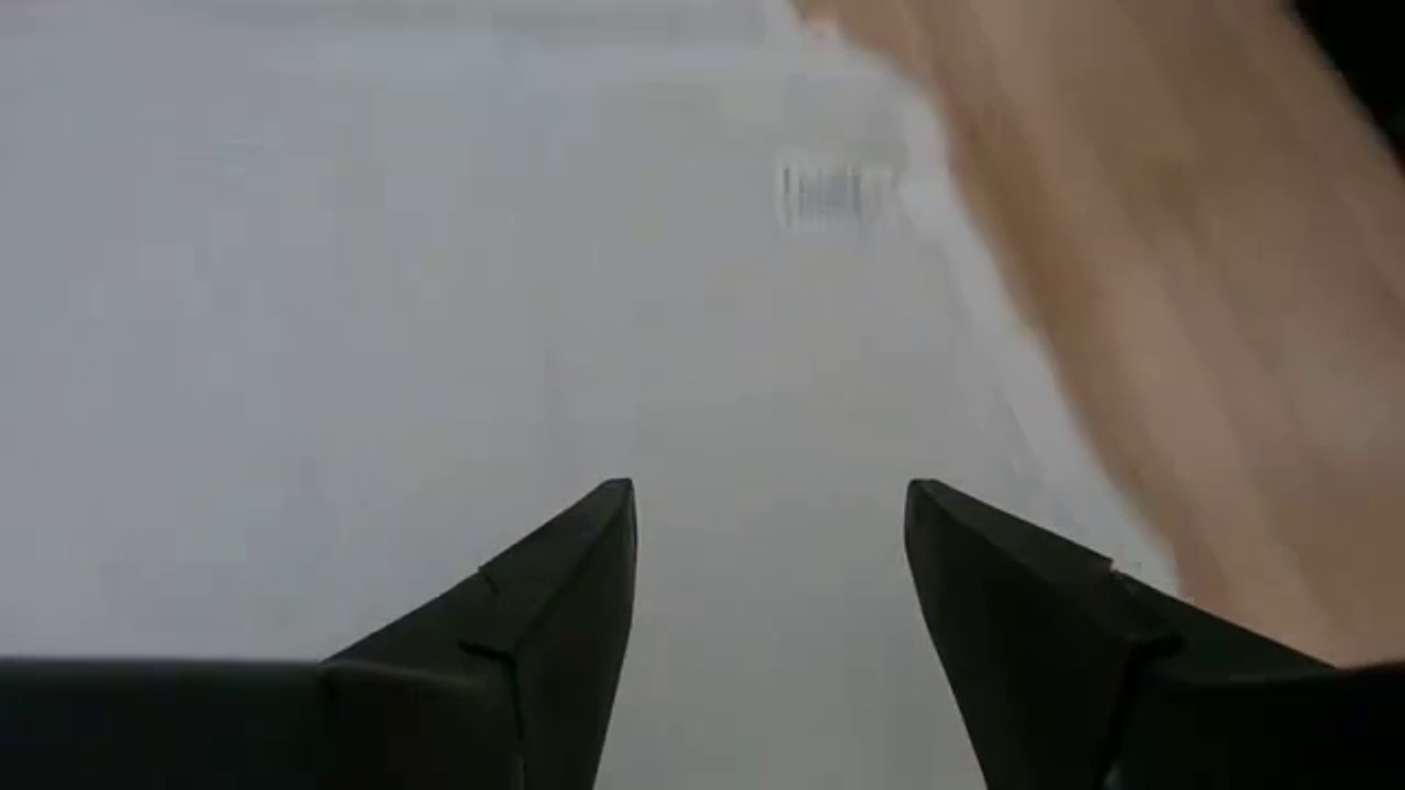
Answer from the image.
Question: Quick one: depth of the small printed label located at (830, 194)?
Answer: 20.8 cm.

Question: I'd like the real length of the small printed label located at (830, 194), please.
Answer: 3.5 cm.

